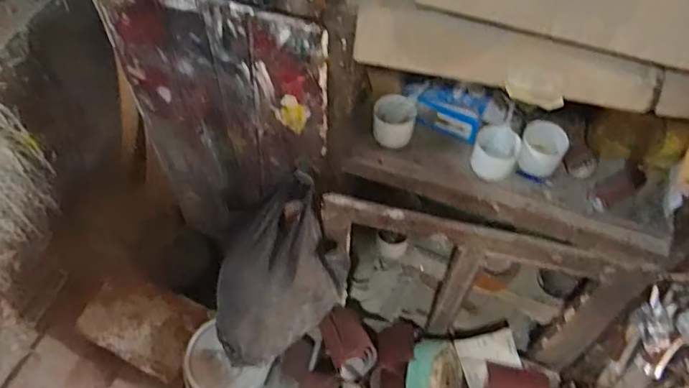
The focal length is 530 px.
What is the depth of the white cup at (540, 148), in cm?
80.2
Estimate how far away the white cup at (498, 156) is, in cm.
81.4
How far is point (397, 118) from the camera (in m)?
0.796
